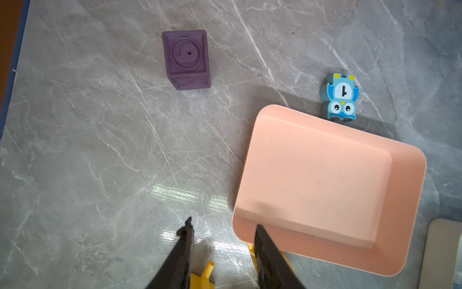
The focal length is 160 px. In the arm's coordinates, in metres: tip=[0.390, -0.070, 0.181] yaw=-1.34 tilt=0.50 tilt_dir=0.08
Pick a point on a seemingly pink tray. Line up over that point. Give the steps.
Seemingly pink tray: pixel (332, 181)
Spot straight below the gripper: (217, 178)
Gap right in the image ≈ 0.195 m
Gap up in the image ≈ -0.008 m
Image right, in the arm's axes = (cos(yaw), sin(yaw)) = (cos(-1.34), sin(-1.34)) = (0.229, -0.973)
Image up, in the arm's axes = (-sin(yaw), cos(yaw)) = (0.973, 0.229)
Move = gap right × image right + gap up × image up = 0.195 × (0.229, -0.973) + (-0.008) × (0.973, 0.229) = (0.037, -0.192) m
Target = tip + move = (0.390, -0.070) + (0.037, -0.192) = (0.427, -0.262) m
Distance to move = √(0.037² + (-0.192)²) = 0.196 m
Lined up before moving (within 0.02 m)? 0.196 ≥ 0.02, so no
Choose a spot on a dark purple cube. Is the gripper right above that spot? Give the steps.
Dark purple cube: pixel (185, 44)
Spot straight below the gripper: (217, 178)
Gap right in the image ≈ -0.043 m
Gap up in the image ≈ 0.171 m
Image right, in the arm's axes = (cos(yaw), sin(yaw)) = (cos(-1.34), sin(-1.34)) = (0.229, -0.973)
Image up, in the arm's axes = (-sin(yaw), cos(yaw)) = (0.973, 0.229)
Move = gap right × image right + gap up × image up = -0.043 × (0.229, -0.973) + 0.171 × (0.973, 0.229) = (0.157, 0.081) m
Target = tip + move = (0.390, -0.070) + (0.157, 0.081) = (0.547, 0.011) m
Distance to move = √(0.157² + 0.081²) = 0.177 m
Lined up (within 0.02 m)? 0.177 ≥ 0.02, so no
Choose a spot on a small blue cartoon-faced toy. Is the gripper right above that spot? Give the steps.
Small blue cartoon-faced toy: pixel (339, 91)
Spot straight below the gripper: (217, 178)
Gap right in the image ≈ 0.194 m
Gap up in the image ≈ 0.129 m
Image right, in the arm's axes = (cos(yaw), sin(yaw)) = (cos(-1.34), sin(-1.34)) = (0.229, -0.973)
Image up, in the arm's axes = (-sin(yaw), cos(yaw)) = (0.973, 0.229)
Move = gap right × image right + gap up × image up = 0.194 × (0.229, -0.973) + 0.129 × (0.973, 0.229) = (0.170, -0.159) m
Target = tip + move = (0.390, -0.070) + (0.170, -0.159) = (0.560, -0.229) m
Distance to move = √(0.170² + (-0.159)²) = 0.233 m
Lined up (within 0.02 m)? 0.233 ≥ 0.02, so no
